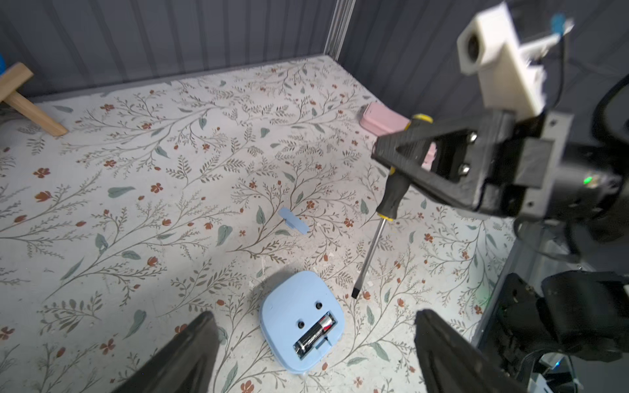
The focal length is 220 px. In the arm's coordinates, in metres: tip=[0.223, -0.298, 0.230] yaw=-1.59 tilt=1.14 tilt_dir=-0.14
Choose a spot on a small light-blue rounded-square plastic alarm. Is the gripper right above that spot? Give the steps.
Small light-blue rounded-square plastic alarm: pixel (292, 299)
Where the gripper would land: (272, 354)
Error right in the image ≈ 0.016 m
Error up in the image ≈ 0.051 m
Image right, in the arm's axes = (cos(yaw), sin(yaw)) = (cos(-1.59), sin(-1.59)) = (-0.019, -1.000)
Image up, in the arm's axes = (-sin(yaw), cos(yaw)) = (1.000, -0.019)
Move = error right × image right + error up × image up = 0.016 × (-0.019, -1.000) + 0.051 × (1.000, -0.019) = (0.051, -0.017) m
Target = tip + move = (0.223, -0.298) + (0.051, -0.017) = (0.274, -0.315) m
Distance to move = √(0.051² + (-0.017)²) = 0.054 m
Lined up (within 0.02 m)? 0.054 ≥ 0.02, so no
